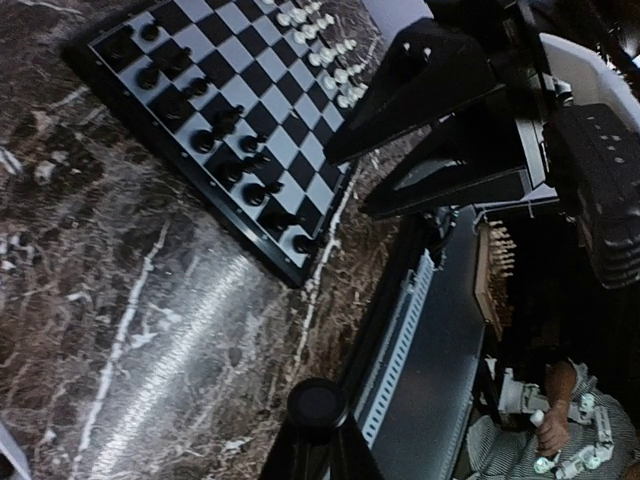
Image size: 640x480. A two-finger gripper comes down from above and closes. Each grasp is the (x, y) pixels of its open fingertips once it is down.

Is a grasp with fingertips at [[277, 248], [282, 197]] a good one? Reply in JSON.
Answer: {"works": true}

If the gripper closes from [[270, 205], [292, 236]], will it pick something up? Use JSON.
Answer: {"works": true}

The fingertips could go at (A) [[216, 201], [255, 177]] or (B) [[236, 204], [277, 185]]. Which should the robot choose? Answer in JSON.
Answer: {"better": "B", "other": "blocked"}

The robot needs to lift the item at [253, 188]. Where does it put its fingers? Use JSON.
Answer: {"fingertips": [[250, 176], [264, 211]]}

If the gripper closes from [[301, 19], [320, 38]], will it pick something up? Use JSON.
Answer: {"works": true}

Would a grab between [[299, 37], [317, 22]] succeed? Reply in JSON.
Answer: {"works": true}

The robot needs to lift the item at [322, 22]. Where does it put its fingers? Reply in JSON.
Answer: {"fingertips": [[308, 47], [310, 15]]}

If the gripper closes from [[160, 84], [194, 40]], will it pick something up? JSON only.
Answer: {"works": true}

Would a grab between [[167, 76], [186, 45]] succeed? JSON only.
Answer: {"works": true}

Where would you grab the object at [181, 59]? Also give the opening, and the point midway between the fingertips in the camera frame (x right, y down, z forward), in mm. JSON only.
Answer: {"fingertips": [[162, 46], [191, 74]], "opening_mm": 33, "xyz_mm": [-104, -139, 226]}

